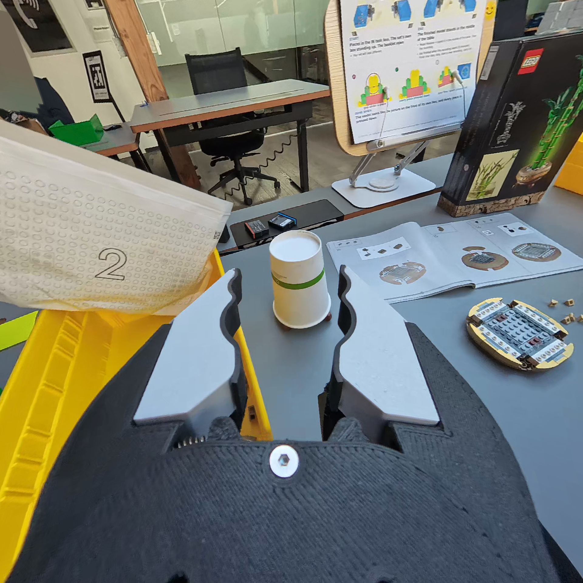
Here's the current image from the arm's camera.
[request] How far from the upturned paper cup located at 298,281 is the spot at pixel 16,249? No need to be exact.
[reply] ~11 inches
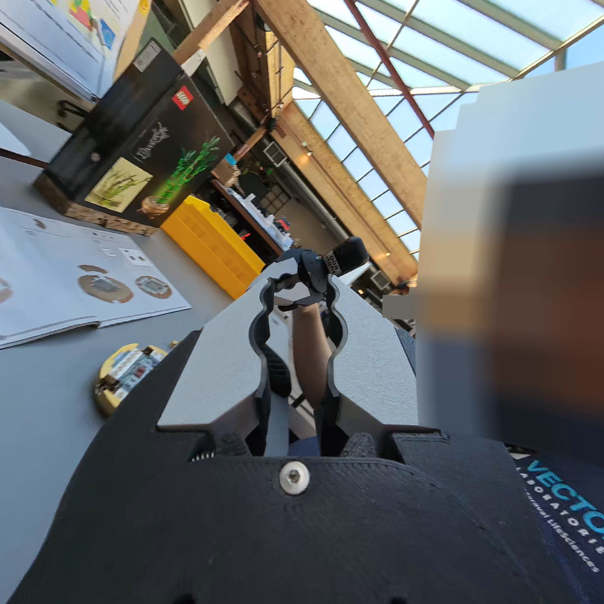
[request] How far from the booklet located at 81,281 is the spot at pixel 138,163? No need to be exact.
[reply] ~8 inches
